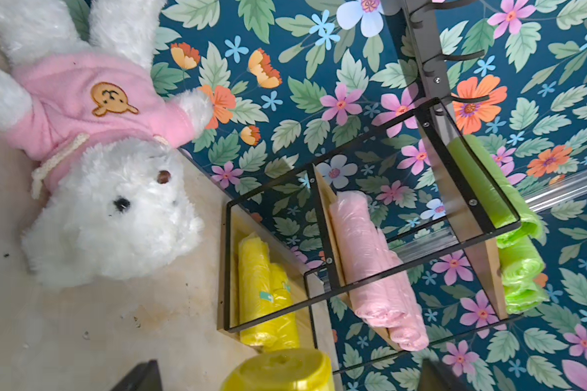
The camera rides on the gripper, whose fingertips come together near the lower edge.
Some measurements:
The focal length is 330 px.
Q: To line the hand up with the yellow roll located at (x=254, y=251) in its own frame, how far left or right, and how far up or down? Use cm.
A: 6.4 centimeters left, 21.8 centimeters down.
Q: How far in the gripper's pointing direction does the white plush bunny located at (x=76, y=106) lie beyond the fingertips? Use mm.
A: Approximately 222 millimeters.
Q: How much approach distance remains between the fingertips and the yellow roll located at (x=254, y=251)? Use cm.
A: Approximately 35.2 centimeters.
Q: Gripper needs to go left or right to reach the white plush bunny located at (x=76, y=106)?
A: Left.
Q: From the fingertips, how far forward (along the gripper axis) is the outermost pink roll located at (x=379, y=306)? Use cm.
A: Approximately 22.0 centimeters.
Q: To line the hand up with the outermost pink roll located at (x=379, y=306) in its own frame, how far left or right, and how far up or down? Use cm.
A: 9.5 centimeters right, 19.4 centimeters down.
